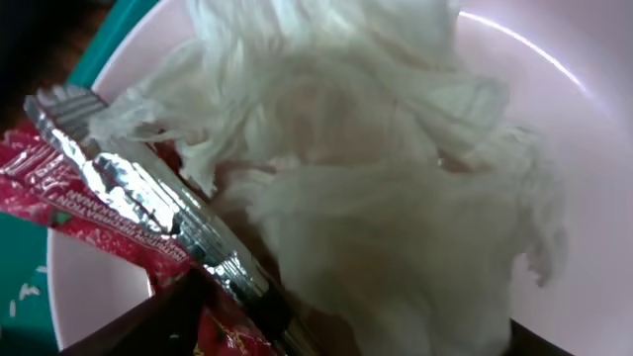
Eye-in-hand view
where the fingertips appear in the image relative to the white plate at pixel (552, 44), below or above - Below.
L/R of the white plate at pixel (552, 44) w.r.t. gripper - Right.
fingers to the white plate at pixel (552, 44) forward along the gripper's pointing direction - 1.5 centimeters.
